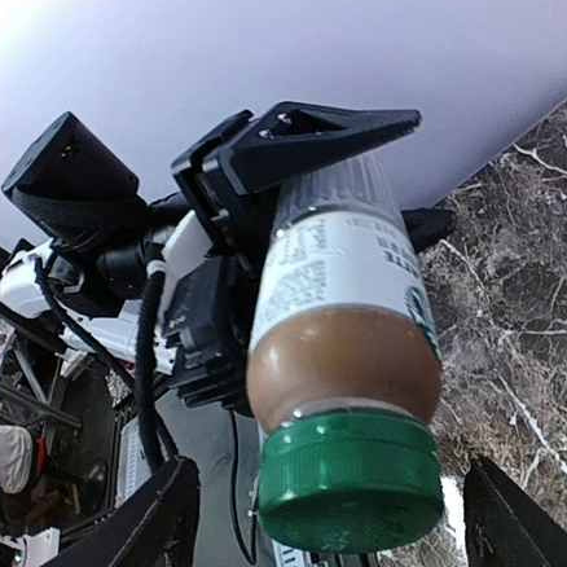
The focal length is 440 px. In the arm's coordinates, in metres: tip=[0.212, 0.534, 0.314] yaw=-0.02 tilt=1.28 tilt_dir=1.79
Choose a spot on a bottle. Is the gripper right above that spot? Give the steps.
Bottle: at (343, 369)
Where the gripper would land: (331, 482)
Gap right in the image ≈ 0.013 m
Gap up in the image ≈ 0.021 m
Image right, in the arm's axes = (cos(yaw), sin(yaw)) = (cos(-0.02), sin(-0.02)) = (1.000, -0.020)
Image up, in the arm's axes = (-sin(yaw), cos(yaw)) = (0.020, 1.000)
Move = gap right × image right + gap up × image up = 0.013 × (1.000, -0.020) + 0.021 × (0.020, 1.000) = (0.013, 0.021) m
Target = tip + move = (0.212, 0.534) + (0.013, 0.021) = (0.225, 0.555) m
Length of the move = √(0.013² + 0.021²) = 0.025 m
Lined up (within 0.02 m)? 0.025 ≥ 0.02, so no
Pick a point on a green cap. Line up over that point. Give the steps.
Green cap: at (348, 483)
Where the gripper would land: (331, 482)
Gap right in the image ≈ 0.015 m
Gap up in the image ≈ -0.006 m
Image right, in the arm's axes = (cos(yaw), sin(yaw)) = (cos(-0.02), sin(-0.02)) = (1.000, -0.020)
Image up, in the arm's axes = (-sin(yaw), cos(yaw)) = (0.020, 1.000)
Move = gap right × image right + gap up × image up = 0.015 × (1.000, -0.020) + (-0.006) × (0.020, 1.000) = (0.015, -0.006) m
Target = tip + move = (0.212, 0.534) + (0.015, -0.006) = (0.227, 0.528) m
Length of the move = √(0.015² + (-0.006)²) = 0.016 m
Lined up before moving (within 0.02 m)? 0.016 < 0.02, so yes
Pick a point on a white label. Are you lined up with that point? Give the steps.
White label: at (339, 256)
Where the gripper would land: (331, 482)
Gap right in the image ≈ 0.012 m
Gap up in the image ≈ 0.056 m
Image right, in the arm's axes = (cos(yaw), sin(yaw)) = (cos(-0.02), sin(-0.02)) = (1.000, -0.020)
Image up, in the arm's axes = (-sin(yaw), cos(yaw)) = (0.020, 1.000)
Move = gap right × image right + gap up × image up = 0.012 × (1.000, -0.020) + 0.056 × (0.020, 1.000) = (0.013, 0.056) m
Target = tip + move = (0.212, 0.534) + (0.013, 0.056) = (0.225, 0.590) m
Length of the move = √(0.013² + 0.056²) = 0.057 m
Lined up (within 0.02 m)? 0.057 ≥ 0.02, so no
